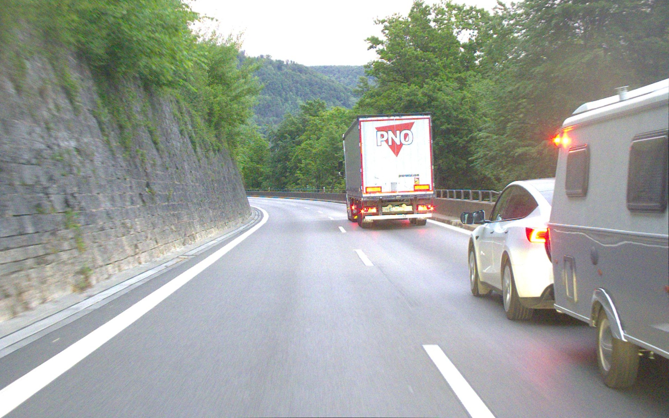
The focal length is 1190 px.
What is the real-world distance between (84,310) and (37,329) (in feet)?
7.31

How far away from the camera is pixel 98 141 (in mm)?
22858

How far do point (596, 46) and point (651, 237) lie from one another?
196 ft

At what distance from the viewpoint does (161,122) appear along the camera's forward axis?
107ft

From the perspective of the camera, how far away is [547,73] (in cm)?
6297

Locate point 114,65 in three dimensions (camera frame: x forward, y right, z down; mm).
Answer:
(24974, -4560, -2898)

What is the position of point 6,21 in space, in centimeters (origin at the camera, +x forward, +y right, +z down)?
(1748, -477, -267)

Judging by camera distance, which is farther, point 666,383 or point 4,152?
point 4,152

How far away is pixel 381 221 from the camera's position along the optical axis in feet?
140

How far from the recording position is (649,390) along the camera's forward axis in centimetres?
789

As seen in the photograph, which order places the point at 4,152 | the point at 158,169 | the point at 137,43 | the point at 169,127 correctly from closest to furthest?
the point at 4,152 → the point at 137,43 → the point at 158,169 → the point at 169,127

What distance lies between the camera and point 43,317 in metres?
14.7

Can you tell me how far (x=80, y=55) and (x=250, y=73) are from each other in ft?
118

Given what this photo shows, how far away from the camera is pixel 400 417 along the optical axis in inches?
315

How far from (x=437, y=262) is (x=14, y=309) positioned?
11665 mm

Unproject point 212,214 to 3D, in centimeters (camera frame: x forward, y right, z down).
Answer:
(4072, -408, 33)

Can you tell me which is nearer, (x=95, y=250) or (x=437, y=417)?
(x=437, y=417)

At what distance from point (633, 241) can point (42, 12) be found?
44.9ft

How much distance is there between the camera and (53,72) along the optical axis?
806 inches

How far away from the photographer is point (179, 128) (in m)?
38.6

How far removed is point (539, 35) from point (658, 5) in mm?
6730

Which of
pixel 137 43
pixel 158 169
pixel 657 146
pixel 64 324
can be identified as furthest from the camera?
pixel 158 169

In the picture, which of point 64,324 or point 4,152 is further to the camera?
point 4,152
